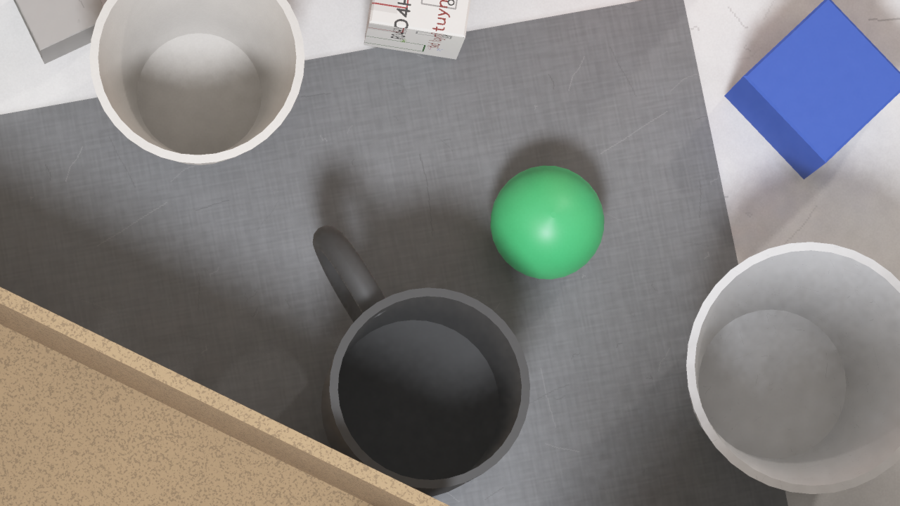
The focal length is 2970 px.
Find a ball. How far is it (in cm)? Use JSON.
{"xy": [547, 222], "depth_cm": 109.6}
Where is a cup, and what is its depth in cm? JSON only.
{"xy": [801, 367], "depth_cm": 113.6}
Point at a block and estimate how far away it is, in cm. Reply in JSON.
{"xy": [816, 88], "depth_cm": 110.8}
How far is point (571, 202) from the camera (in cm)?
109.9
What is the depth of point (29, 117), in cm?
112.9
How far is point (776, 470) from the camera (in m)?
1.090
